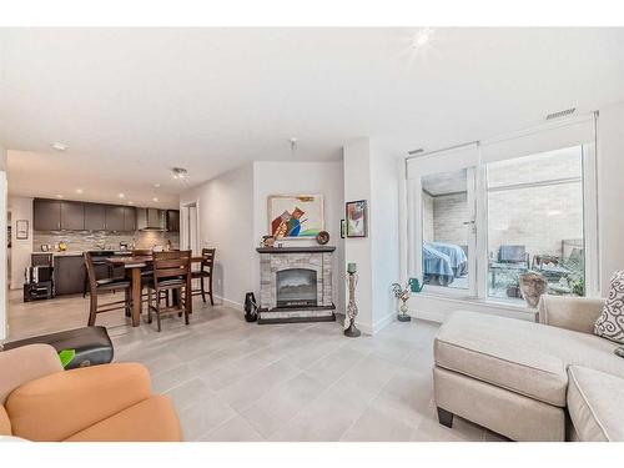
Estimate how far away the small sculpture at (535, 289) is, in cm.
246.5
